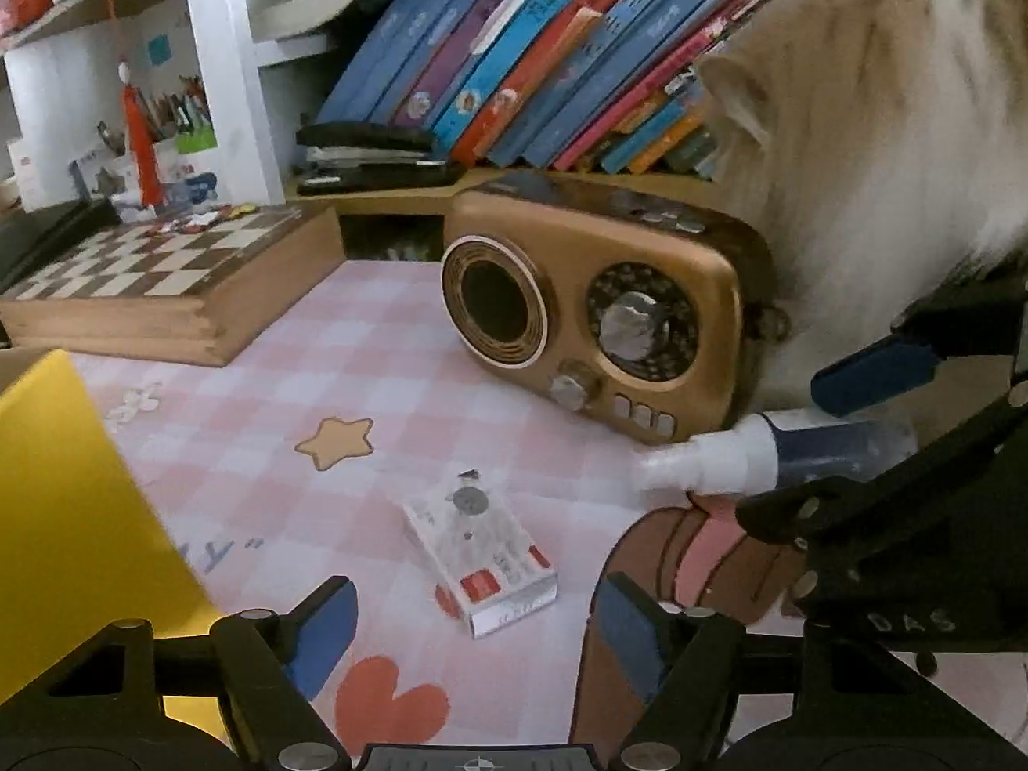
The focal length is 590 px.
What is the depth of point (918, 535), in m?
0.082
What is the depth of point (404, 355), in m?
0.294
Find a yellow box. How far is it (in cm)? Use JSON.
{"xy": [11, 530], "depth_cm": 8.0}
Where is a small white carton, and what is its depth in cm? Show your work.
Position in the image: (480, 554)
Edge pixels: (438, 576), (522, 526)
Apparent span = √((522 − 438)² + (576 − 526)²) = 98 px
Real span ≈ 3.1 cm
Depth = focal length × real span / apparent span = 590 × 3.1 / 98 = 18.7 cm
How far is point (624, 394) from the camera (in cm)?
21.7
